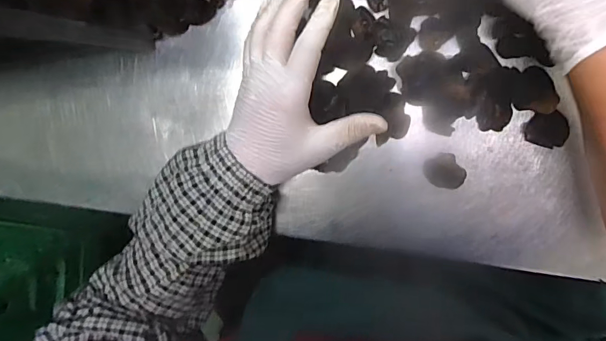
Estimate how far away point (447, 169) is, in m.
0.346
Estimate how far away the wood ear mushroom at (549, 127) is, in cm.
35.6
